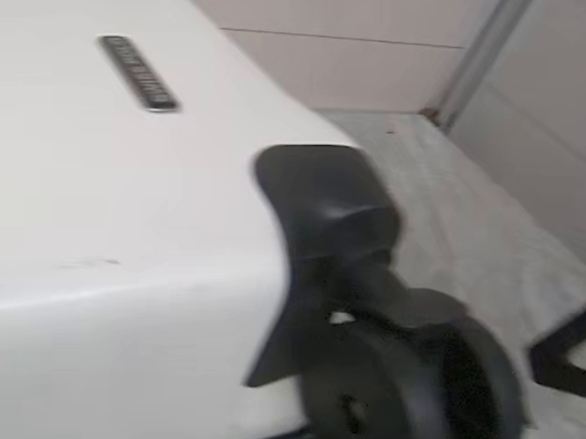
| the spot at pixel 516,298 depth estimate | 652 millimetres |
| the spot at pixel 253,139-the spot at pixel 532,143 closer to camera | the spot at pixel 253,139 |
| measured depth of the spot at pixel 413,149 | 811 millimetres |
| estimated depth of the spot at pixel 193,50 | 263 millimetres |
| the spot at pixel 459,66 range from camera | 933 millimetres |
